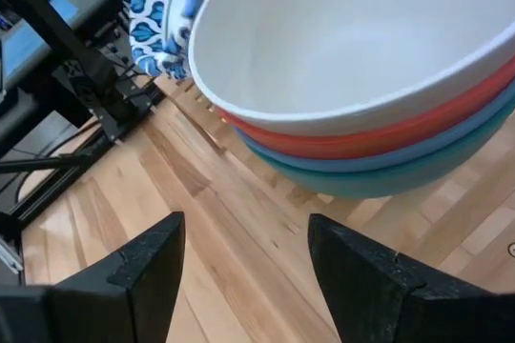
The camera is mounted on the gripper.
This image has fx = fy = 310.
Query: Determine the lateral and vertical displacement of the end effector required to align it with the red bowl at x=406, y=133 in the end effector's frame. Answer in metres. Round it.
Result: 0.06 metres right, 0.03 metres up
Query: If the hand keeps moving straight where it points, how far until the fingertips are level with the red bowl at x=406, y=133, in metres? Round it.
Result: 0.02 metres
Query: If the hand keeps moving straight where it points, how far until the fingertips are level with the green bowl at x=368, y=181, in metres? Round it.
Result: 0.04 metres
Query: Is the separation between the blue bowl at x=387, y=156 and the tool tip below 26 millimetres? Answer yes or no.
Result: no
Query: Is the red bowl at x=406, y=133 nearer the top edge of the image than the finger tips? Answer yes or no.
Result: yes
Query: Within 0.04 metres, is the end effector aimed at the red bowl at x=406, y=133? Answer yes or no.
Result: no
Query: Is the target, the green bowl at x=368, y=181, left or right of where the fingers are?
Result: right
